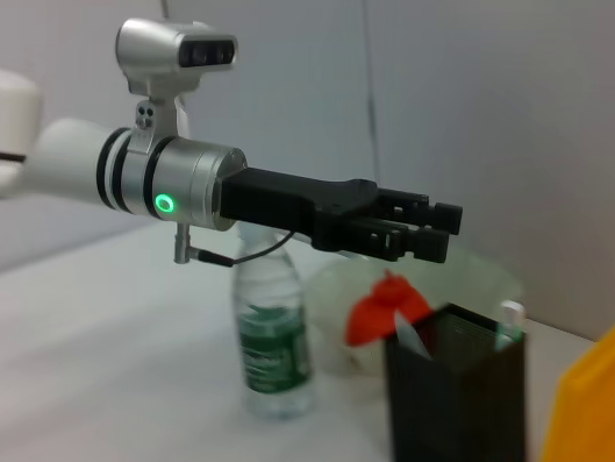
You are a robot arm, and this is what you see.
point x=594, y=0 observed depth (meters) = 0.563
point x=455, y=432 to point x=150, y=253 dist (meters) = 0.622
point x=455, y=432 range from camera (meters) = 0.461
